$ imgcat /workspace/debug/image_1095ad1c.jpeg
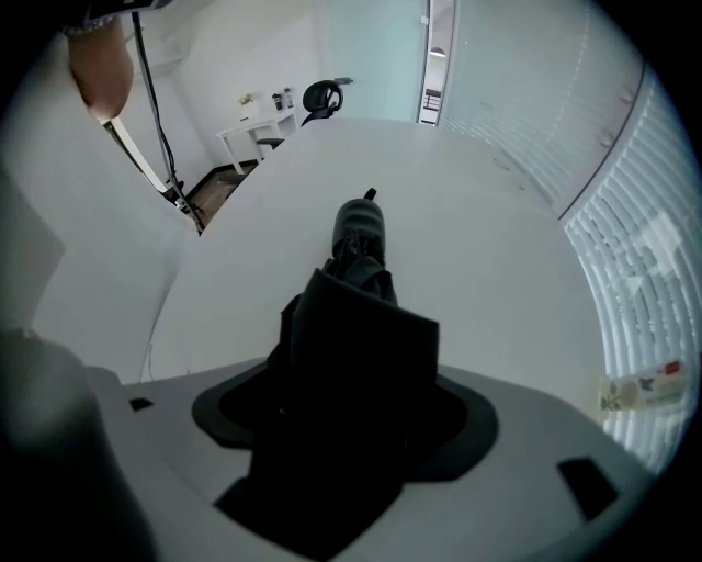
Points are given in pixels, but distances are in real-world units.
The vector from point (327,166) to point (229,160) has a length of 2438 mm.
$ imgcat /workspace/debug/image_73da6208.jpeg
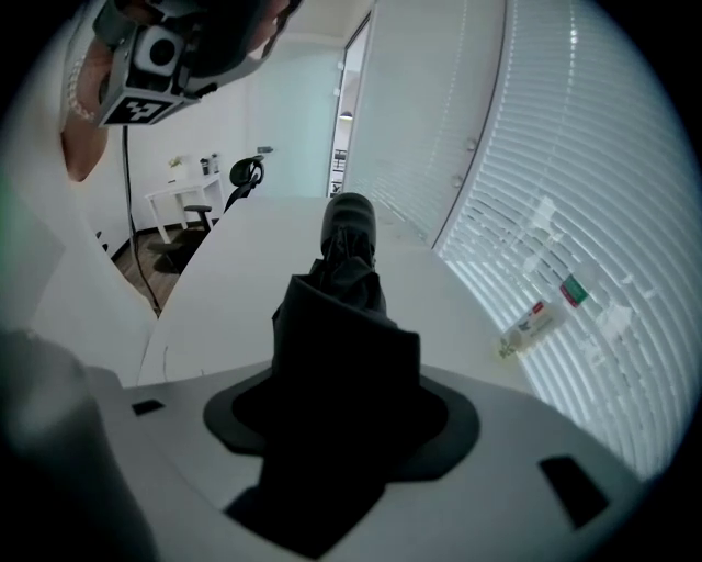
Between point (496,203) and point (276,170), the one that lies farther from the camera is point (276,170).
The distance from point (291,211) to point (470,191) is 496 mm.
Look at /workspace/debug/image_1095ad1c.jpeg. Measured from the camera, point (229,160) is 1568 mm away.
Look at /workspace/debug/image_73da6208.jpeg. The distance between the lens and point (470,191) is 340 mm.
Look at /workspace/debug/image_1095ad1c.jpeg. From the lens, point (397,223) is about 165 mm away.
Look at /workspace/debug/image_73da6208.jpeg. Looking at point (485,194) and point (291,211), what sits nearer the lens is point (485,194).
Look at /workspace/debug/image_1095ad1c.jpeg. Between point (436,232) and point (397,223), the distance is 41 mm.
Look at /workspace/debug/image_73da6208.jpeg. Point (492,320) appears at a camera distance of 265 mm.
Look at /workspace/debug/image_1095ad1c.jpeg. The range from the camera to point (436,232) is 158 mm.
